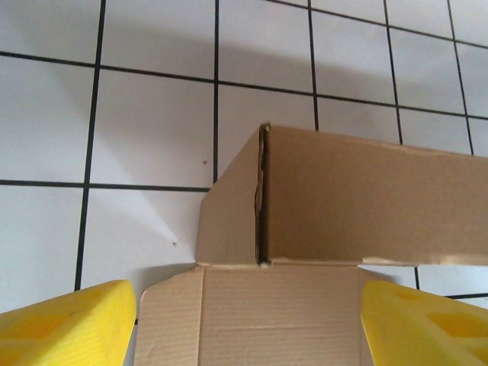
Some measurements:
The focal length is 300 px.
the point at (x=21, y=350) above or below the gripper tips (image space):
Below.
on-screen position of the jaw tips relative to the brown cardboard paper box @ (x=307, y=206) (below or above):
Below.
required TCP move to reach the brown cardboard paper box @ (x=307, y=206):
Right: 2.1 centimeters / up: 2.0 centimeters / forward: 2.0 centimeters.
